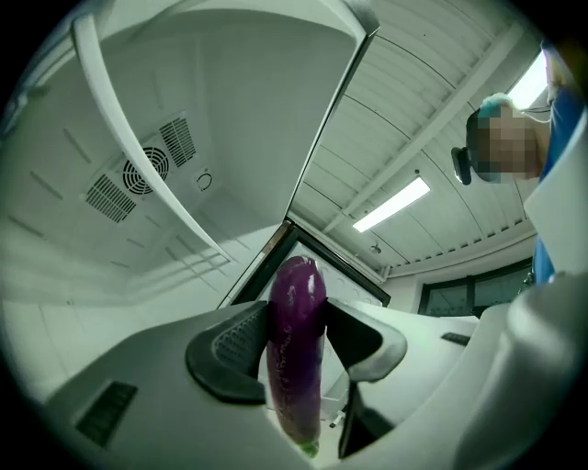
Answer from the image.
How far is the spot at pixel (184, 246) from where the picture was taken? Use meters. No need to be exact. Roughly 0.3 meters from the viewpoint.
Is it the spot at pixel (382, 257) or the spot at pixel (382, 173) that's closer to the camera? Pretty sure it's the spot at pixel (382, 173).
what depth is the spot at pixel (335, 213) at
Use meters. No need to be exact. The camera is 2.6 meters from the spot at pixel (335, 213).
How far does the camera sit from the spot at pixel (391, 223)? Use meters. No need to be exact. 2.0 meters or so.
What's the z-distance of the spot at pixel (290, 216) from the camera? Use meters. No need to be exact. The spot at pixel (290, 216) sits about 2.8 meters away.
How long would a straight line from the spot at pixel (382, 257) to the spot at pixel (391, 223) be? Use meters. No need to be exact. Estimated: 1.1 meters.
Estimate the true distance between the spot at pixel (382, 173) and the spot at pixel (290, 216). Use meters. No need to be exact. Estimated: 1.8 meters.
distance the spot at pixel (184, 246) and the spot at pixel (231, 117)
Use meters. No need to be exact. Looks like 0.3 meters.
